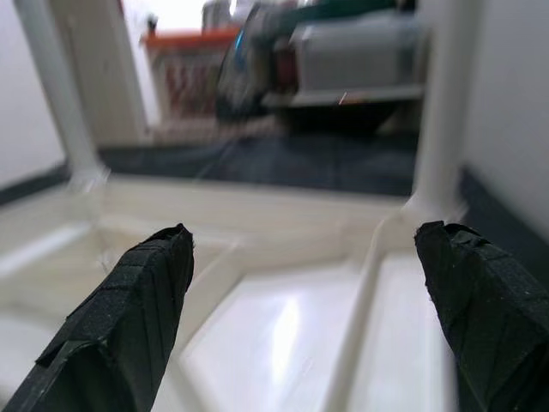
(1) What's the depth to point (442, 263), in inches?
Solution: ~4 inches
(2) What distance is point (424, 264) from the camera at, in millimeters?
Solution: ~99 millimeters
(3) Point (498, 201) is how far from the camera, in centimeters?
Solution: ~43 centimeters
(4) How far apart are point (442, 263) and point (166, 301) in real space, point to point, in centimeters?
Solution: ~7 centimeters
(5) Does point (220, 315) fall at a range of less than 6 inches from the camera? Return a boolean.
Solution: False
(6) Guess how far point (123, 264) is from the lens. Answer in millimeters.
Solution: ~78 millimeters
